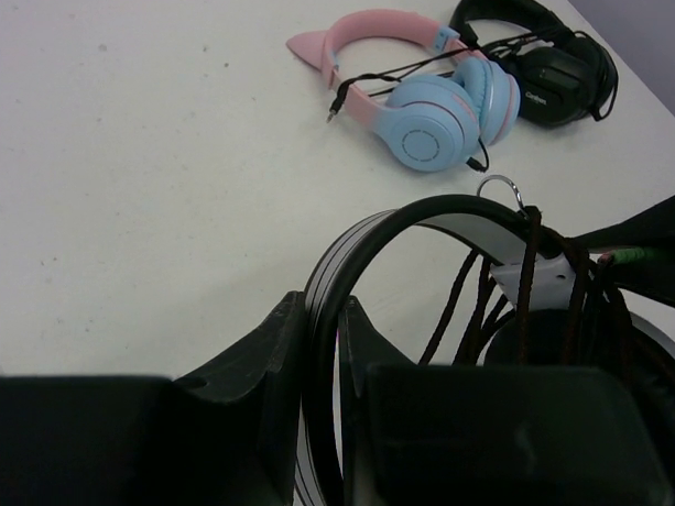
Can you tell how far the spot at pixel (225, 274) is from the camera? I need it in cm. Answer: 32.3 cm
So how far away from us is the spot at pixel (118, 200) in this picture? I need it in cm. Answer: 32.6 cm
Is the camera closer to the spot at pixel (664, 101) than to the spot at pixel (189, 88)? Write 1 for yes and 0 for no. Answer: 0
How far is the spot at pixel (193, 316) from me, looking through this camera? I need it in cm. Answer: 30.4 cm
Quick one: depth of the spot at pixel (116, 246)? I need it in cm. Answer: 31.1 cm
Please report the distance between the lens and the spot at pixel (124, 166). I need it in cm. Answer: 33.9 cm
